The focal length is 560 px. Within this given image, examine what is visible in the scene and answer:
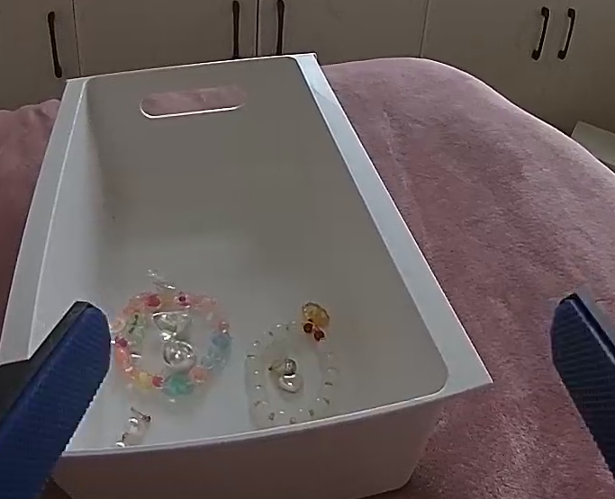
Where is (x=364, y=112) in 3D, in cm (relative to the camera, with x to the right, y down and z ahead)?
(5.2, -12.5, 49.6)

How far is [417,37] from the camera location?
1071 mm

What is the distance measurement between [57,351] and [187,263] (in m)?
0.28

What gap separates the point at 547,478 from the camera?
0.763ft

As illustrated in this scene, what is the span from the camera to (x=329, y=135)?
0.32 metres

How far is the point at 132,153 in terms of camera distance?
40.4cm

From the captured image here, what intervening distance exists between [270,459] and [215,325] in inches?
5.93

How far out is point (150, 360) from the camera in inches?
12.35

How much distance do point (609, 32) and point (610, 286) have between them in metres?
1.16

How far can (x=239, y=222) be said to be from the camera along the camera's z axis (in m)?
0.41

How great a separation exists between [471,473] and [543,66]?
1.19 m

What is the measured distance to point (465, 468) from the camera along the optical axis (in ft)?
0.80

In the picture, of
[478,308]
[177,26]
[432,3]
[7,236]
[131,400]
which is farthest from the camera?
[432,3]

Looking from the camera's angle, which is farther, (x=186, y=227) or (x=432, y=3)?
(x=432, y=3)

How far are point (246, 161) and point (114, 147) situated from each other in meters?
0.10

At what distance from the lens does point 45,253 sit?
0.778ft

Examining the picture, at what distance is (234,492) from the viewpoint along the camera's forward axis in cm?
21.1

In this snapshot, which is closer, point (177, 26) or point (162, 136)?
point (162, 136)

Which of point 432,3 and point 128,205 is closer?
point 128,205

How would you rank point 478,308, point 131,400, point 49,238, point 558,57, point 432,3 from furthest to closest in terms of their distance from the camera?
point 558,57
point 432,3
point 478,308
point 131,400
point 49,238

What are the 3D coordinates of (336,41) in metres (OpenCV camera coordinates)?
(0.056, -0.410, 1.041)

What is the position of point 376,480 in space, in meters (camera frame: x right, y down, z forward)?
(0.029, 0.106, 0.234)

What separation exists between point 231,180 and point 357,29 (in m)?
0.73
